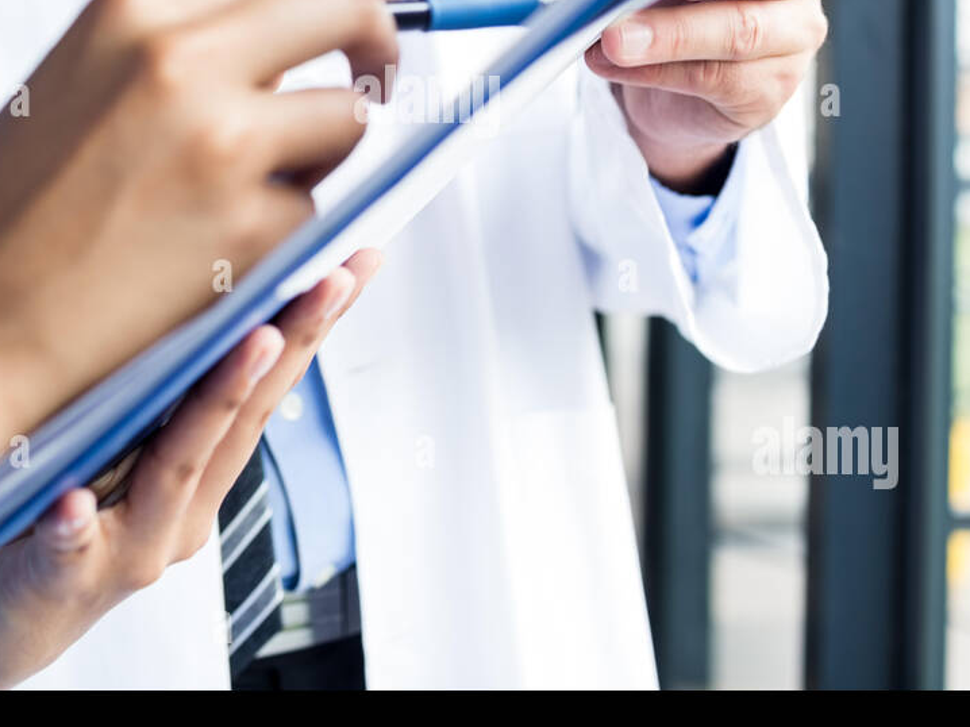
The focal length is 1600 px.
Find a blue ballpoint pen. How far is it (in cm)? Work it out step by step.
Pixel: (466, 11)
Opposite edges: (391, 15), (557, 2)
Size in pixels = √((557 − 391)² + (15 − 2)²) = 167 px
True size ≈ 5.3 cm
Distance from the camera = focal length × true size / size in pixels = 1600 × 5.3 / 167 = 50.8 cm
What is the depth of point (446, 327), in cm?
75.1
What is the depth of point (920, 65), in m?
0.87
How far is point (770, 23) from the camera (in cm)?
55.5
